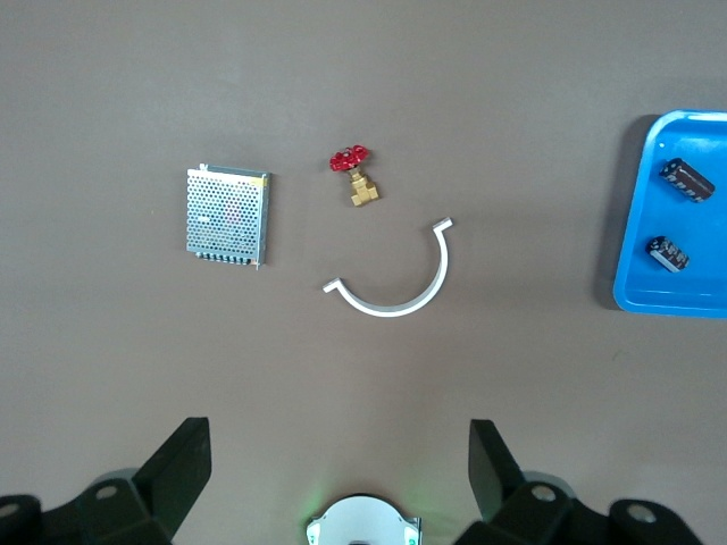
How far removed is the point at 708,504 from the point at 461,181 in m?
0.674

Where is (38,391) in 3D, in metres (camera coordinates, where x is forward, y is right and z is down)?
(0.706, -0.533, 0.184)

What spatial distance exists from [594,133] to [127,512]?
2.093ft

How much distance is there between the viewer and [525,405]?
0.682m

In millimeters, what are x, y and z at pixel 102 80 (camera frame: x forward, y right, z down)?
(577, -350, -261)

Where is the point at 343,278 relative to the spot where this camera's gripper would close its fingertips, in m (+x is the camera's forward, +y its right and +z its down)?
(0.474, -0.024, -0.060)

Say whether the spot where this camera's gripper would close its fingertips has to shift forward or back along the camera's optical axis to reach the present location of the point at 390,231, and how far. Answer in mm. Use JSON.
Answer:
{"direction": "forward", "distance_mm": 452}

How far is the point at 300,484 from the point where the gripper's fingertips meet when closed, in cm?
64.7

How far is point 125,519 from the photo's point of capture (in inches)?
3.74

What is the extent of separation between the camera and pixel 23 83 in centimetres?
58.2

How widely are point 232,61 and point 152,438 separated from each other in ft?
1.957

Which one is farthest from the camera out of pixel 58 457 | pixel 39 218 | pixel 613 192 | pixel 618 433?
pixel 58 457

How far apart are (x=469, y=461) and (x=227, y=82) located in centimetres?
57.1

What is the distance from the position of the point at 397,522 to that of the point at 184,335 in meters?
0.455

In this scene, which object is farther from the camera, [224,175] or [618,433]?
[618,433]

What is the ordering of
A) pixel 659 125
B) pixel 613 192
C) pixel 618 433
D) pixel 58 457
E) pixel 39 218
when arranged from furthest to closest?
pixel 58 457 → pixel 618 433 → pixel 39 218 → pixel 613 192 → pixel 659 125

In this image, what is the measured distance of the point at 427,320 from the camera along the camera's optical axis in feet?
2.133

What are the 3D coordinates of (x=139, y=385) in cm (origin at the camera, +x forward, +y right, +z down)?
(69.8, -36.4, 17.2)

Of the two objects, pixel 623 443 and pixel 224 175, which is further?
pixel 623 443

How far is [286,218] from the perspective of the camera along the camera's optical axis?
618 millimetres

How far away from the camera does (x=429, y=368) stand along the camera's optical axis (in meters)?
0.670

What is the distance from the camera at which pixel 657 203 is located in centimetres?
59.0

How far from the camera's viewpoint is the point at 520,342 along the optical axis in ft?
2.146

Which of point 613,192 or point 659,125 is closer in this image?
point 659,125

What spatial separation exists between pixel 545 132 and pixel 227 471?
716 mm

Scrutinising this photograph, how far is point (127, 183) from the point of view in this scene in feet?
2.010

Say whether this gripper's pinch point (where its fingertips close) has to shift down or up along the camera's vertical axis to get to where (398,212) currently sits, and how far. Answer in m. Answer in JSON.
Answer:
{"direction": "up", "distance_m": 0.151}
